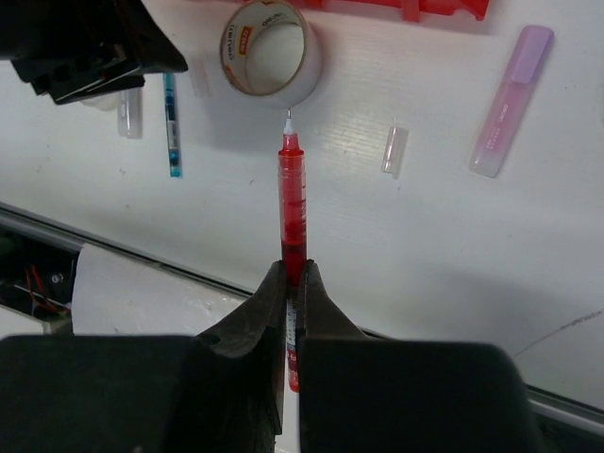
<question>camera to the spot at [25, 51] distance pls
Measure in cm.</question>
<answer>21.2 centimetres</answer>
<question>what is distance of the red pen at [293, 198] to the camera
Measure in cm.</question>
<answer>13.0 centimetres</answer>
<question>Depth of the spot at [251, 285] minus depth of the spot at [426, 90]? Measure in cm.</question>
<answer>6.9 centimetres</answer>
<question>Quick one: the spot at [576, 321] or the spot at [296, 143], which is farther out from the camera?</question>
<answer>The spot at [576, 321]</answer>
